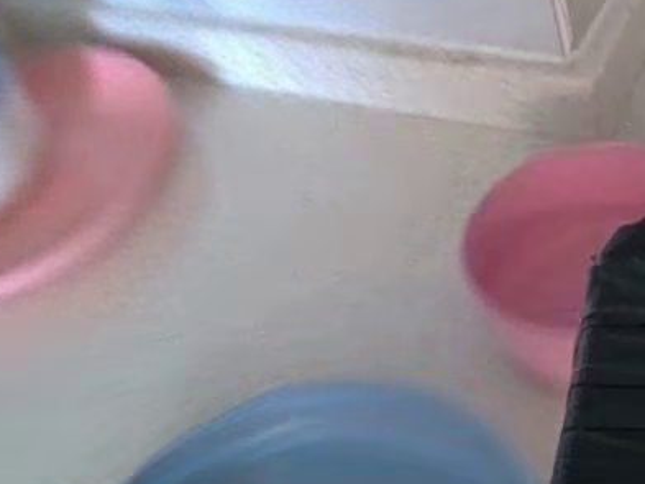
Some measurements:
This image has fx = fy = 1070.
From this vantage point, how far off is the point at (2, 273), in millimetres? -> Depth: 629 mm.
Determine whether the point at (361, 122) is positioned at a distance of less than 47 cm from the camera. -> nope
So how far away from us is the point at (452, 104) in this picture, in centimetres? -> It's 61.0 cm away.
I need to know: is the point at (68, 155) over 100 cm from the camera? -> nope
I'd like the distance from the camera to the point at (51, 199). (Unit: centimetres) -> That's 66.9 cm.
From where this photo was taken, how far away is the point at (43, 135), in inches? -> Somewhere near 27.5 in.
